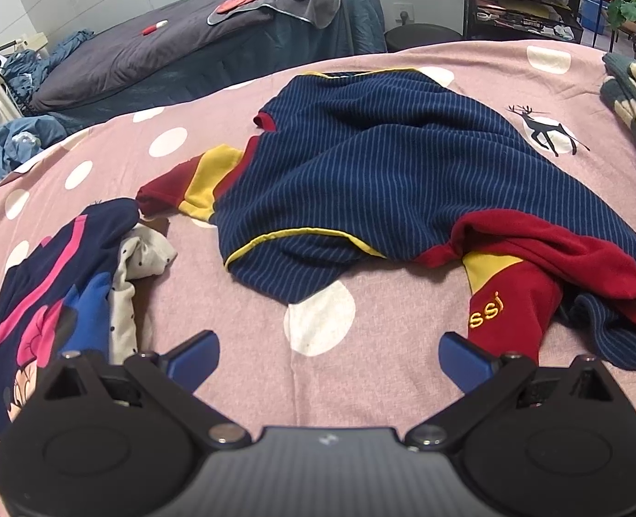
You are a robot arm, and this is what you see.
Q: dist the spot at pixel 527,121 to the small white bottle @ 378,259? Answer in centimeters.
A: Not found.
Q: Does this frame include the pink dotted bedcover? Yes or no?
A: Yes.
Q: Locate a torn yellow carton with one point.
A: Torn yellow carton not found.
